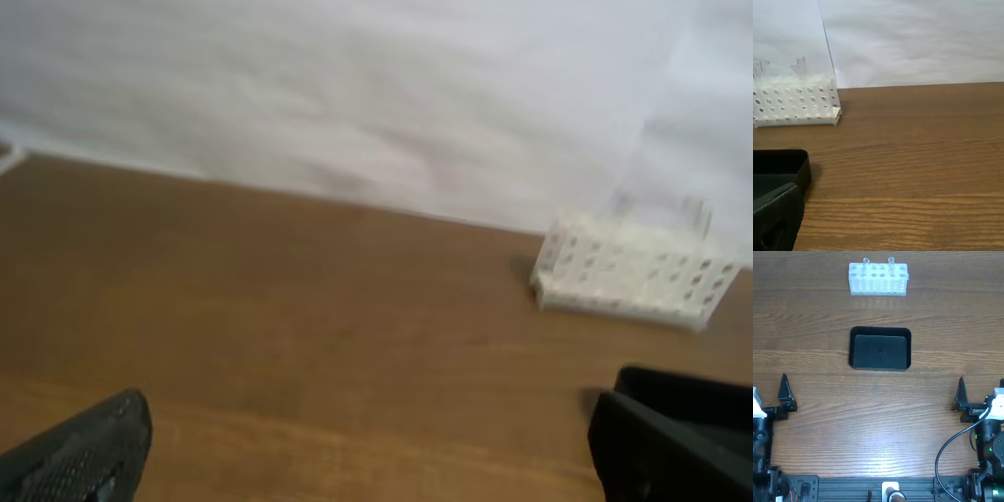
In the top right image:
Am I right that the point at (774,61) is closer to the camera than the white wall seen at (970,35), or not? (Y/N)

N

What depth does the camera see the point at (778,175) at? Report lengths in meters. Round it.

0.38 m

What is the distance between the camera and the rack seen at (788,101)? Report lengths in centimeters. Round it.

48 cm

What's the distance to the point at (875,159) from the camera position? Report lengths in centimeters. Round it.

38 cm

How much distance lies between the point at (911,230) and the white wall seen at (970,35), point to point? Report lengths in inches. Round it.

19 in

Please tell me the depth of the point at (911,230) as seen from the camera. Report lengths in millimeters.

263 mm

